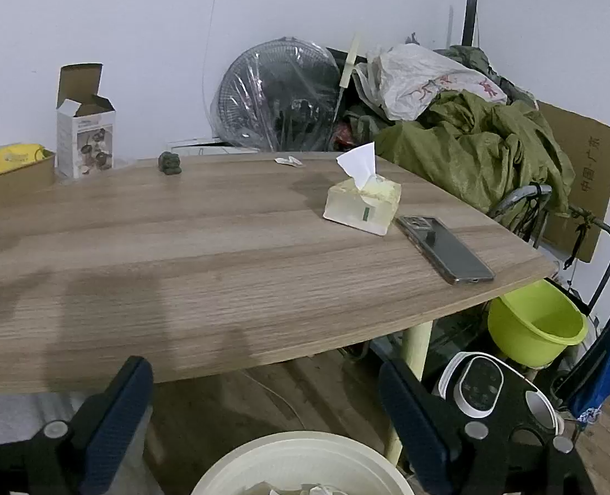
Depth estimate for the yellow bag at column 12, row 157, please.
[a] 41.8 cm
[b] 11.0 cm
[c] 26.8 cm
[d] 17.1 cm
a

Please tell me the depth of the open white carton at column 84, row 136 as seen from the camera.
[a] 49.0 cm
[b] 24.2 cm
a

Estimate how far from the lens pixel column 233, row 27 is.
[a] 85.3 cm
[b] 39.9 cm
a

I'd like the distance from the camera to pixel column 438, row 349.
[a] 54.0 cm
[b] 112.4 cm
b

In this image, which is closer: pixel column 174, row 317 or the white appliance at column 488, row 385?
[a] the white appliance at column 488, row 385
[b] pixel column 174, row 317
b

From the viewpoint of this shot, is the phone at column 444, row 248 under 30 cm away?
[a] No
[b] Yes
a

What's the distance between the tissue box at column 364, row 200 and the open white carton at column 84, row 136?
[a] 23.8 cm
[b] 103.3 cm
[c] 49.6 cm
c

